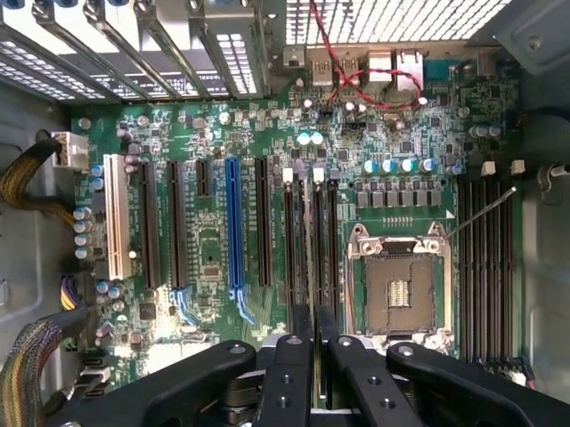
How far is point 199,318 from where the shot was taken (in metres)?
0.257

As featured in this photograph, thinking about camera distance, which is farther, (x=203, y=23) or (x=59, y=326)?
(x=59, y=326)

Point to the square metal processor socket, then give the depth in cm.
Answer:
[402, 289], 25.5 cm

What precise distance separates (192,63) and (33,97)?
0.119 m

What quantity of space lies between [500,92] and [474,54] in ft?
0.145

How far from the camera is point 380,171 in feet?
0.827

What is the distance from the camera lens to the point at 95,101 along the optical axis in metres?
0.246

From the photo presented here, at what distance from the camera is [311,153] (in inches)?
9.94

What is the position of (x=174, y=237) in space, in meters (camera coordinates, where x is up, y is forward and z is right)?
(-0.014, 0.247, -0.078)

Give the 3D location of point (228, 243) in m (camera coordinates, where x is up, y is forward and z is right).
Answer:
(-0.018, 0.250, -0.040)

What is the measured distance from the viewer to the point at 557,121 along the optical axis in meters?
0.218

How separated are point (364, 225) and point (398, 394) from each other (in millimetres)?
182

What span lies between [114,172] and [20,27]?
105 millimetres

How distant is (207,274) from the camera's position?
0.256 metres

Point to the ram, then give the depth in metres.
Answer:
[310,250], 0.252 metres

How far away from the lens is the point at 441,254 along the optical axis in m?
0.254

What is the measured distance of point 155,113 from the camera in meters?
0.252

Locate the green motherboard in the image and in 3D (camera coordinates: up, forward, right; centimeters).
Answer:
(215, 250), at (-2.4, 25.6, -5.0)

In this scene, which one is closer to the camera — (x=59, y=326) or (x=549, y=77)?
(x=59, y=326)

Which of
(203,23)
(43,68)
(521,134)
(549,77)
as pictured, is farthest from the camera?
(521,134)
